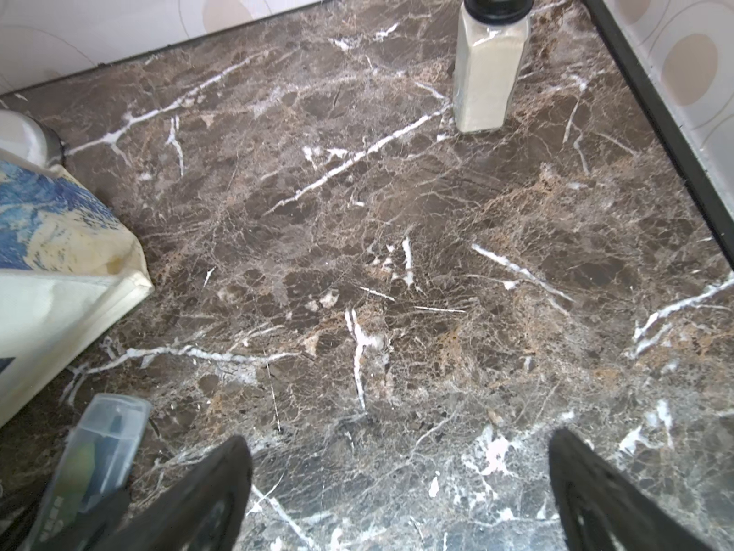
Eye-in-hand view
- the marble lateral displacement from the jaws: Right by 1.8 cm
- forward distance from fingertips along the gripper's pointing direction to the marble: 15.0 cm
